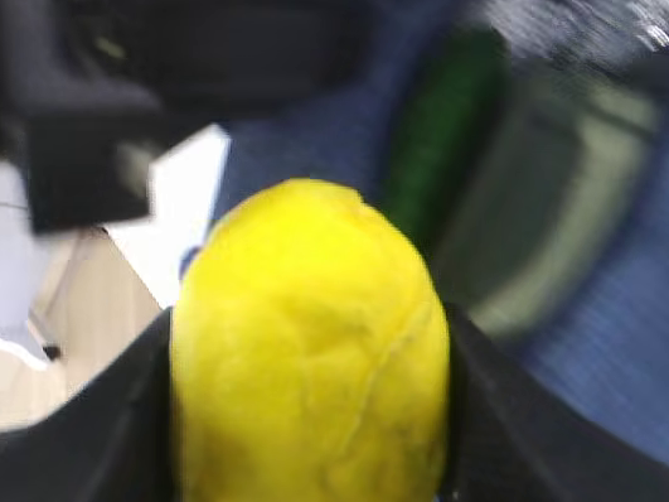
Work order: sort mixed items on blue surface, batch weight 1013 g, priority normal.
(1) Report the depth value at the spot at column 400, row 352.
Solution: Its depth is about 9.4 cm.
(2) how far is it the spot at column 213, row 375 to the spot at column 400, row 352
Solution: About 2.8 cm, straight-line.
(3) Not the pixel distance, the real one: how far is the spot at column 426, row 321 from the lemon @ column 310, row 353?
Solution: About 2.0 cm apart.
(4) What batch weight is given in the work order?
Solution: 1013 g
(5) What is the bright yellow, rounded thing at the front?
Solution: It looks like a lemon, though it could be another rounded yellow item with a slightly bumpy surface.
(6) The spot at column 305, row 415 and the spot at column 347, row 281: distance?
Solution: About 2.0 cm.
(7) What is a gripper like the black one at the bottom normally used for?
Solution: It is used for grasping, holding and moving objects.
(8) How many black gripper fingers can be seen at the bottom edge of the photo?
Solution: There are two, one on the left and one on the right.
